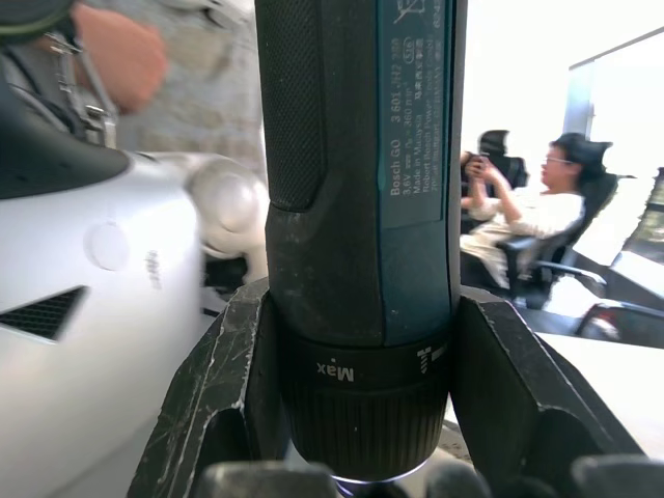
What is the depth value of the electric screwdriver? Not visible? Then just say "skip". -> approximately 0.065 metres
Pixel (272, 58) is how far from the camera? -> approximately 0.066 metres
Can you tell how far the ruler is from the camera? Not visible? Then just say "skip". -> skip
